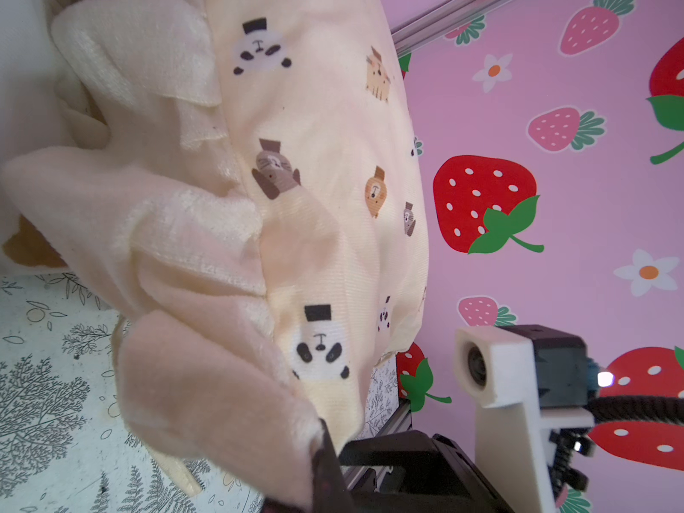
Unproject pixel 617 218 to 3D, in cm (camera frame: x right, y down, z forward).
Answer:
(41.4, -5.3, 48.9)

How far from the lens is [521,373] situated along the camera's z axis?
13.4 cm

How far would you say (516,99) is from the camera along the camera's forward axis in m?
0.554

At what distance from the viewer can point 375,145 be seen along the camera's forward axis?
0.206 m

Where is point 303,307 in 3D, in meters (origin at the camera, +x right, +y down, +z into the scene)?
(-0.017, 0.020, 0.119)

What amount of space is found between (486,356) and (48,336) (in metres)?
0.232

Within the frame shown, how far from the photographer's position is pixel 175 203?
8.8cm

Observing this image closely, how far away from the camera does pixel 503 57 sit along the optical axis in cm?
56.5

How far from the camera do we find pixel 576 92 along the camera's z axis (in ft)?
1.692

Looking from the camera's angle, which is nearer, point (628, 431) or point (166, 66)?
point (166, 66)

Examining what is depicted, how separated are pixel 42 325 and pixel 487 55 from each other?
723 millimetres

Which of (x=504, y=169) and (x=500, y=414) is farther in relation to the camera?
(x=504, y=169)

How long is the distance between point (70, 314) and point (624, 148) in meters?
0.693

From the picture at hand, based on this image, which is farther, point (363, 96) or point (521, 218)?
point (521, 218)

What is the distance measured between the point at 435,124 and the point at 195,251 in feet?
2.076

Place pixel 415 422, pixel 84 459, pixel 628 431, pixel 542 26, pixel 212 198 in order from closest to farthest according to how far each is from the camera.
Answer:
1. pixel 212 198
2. pixel 84 459
3. pixel 628 431
4. pixel 542 26
5. pixel 415 422

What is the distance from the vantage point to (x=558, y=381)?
13.8 centimetres

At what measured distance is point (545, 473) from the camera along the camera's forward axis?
11.3 centimetres

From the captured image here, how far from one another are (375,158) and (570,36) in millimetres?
541

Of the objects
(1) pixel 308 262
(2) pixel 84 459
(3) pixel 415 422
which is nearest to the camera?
(1) pixel 308 262

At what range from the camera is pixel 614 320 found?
48.7 cm

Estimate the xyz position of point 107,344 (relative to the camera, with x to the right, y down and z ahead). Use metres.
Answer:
(-0.151, 0.053, 0.166)

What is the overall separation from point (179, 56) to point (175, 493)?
263 mm
